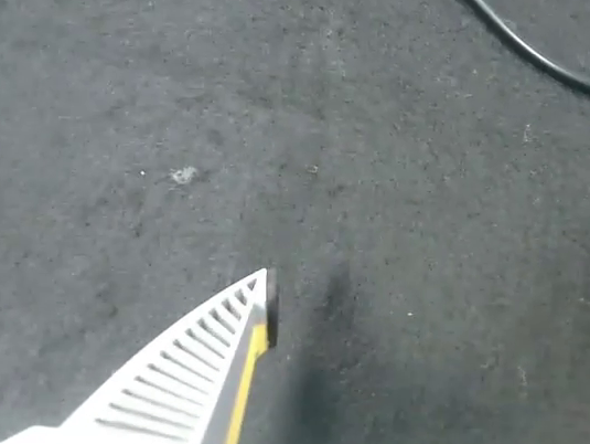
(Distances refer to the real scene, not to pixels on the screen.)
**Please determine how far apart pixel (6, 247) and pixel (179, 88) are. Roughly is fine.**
Somewhere around 0.08 m.

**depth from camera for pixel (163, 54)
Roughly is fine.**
Roughly 0.18 m from the viewpoint.

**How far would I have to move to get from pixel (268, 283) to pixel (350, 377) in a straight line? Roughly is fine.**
roughly 0.04 m

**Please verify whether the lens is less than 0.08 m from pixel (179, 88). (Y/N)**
N.

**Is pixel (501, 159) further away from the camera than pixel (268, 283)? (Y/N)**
Y.

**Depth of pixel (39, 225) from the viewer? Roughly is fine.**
It's about 0.16 m away.

